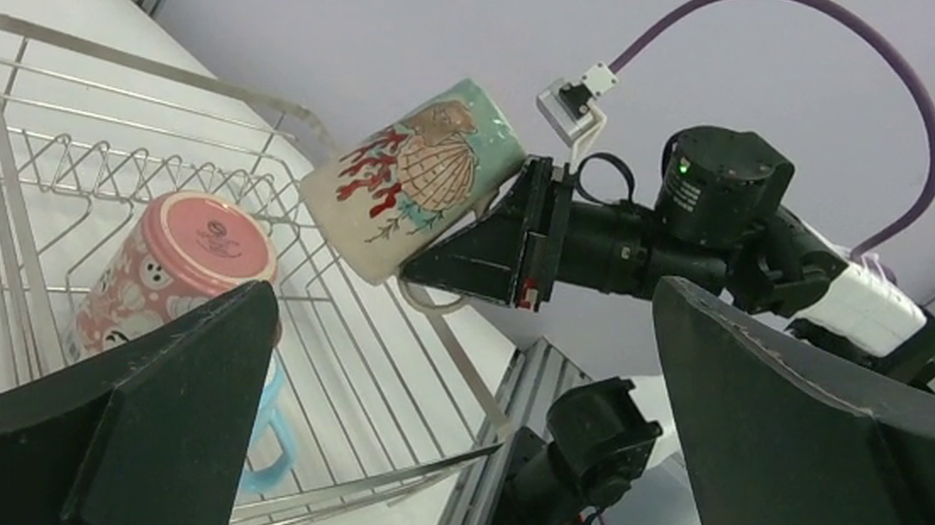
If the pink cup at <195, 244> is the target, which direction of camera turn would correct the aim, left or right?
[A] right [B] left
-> [B] left
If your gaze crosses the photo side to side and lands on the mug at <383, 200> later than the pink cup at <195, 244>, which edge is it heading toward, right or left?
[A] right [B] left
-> [A] right
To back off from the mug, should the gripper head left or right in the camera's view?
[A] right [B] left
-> [A] right
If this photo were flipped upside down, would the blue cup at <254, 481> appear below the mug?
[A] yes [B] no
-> [B] no
